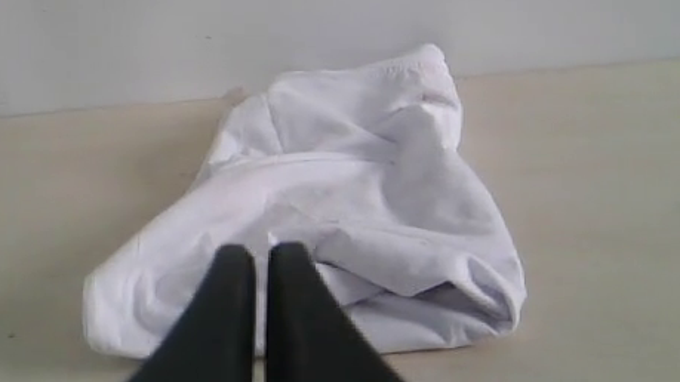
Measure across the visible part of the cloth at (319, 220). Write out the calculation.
Actual span ≈ 23.5 cm
Opposite edges: (106, 262), (484, 188)
Span in pixels = √((484 - 106)² + (262 - 188)²) = 385 px
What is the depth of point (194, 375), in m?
0.078
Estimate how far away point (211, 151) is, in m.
0.574
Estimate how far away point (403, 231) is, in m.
0.415
